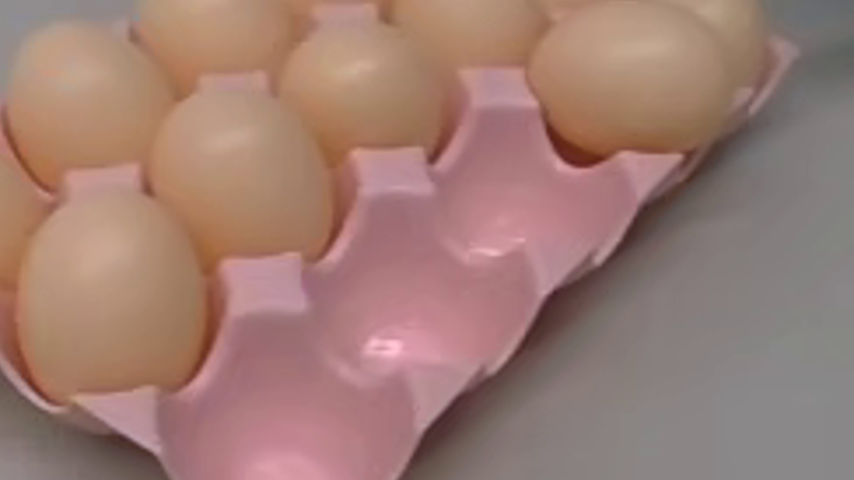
The real-world width of the egg at (110, 306) is close to 0.036 meters.
